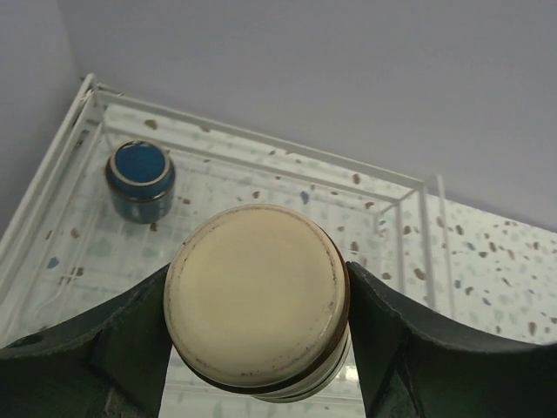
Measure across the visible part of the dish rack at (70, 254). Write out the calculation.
Real size ≈ 42.0 cm
Edges: (17, 211), (442, 184)
Size in pixels = √((442 - 17)² + (211 - 184)²) = 426 px
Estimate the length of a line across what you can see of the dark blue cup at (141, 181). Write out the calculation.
Real size ≈ 5.9 cm
Edges: (107, 181), (174, 181)
Size in pixels = 174 - 107 = 67 px
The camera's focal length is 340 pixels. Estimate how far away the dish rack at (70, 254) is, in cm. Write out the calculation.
Depth = focal length × real size / size in pixels = 340 × 42.0 / 426 = 33.5 cm
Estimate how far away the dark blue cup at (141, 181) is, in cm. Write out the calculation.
Depth = focal length × real size / size in pixels = 340 × 5.9 / 67 = 29.9 cm
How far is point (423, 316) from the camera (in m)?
0.086
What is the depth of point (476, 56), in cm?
36.2
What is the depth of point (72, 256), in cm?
37.2
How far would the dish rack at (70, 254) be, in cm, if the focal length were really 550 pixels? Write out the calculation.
Depth = focal length × real size / size in pixels = 550 × 42.0 / 426 = 54.2 cm
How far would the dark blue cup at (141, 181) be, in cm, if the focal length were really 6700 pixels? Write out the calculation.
Depth = focal length × real size / size in pixels = 6700 × 5.9 / 67 = 590.0 cm
